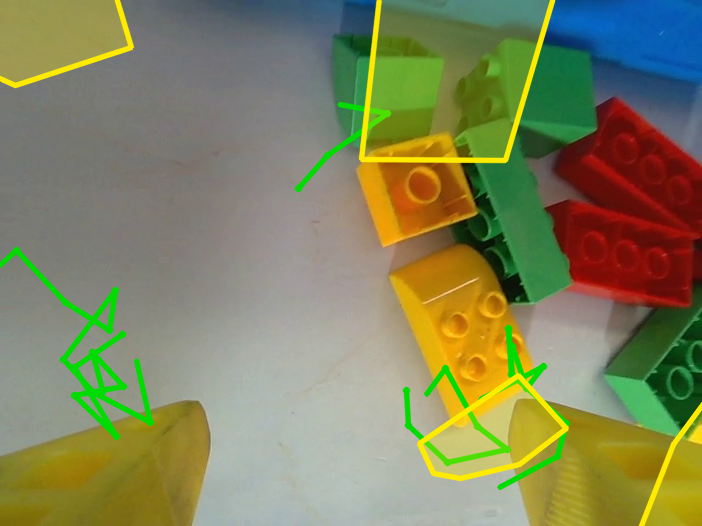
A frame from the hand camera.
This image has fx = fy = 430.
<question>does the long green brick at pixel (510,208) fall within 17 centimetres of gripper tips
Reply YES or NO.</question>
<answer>YES</answer>
